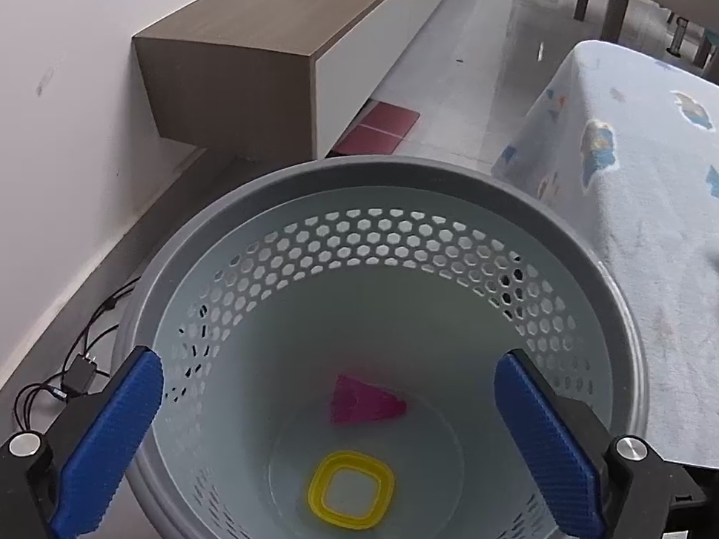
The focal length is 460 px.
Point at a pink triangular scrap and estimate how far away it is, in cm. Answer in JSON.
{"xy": [363, 400], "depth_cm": 41.6}
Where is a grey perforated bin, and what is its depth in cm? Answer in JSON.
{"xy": [374, 170], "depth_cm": 28.9}
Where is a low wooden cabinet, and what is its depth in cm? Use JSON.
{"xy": [300, 15], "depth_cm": 66.5}
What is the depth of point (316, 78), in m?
0.59
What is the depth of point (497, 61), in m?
1.43
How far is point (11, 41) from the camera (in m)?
0.44
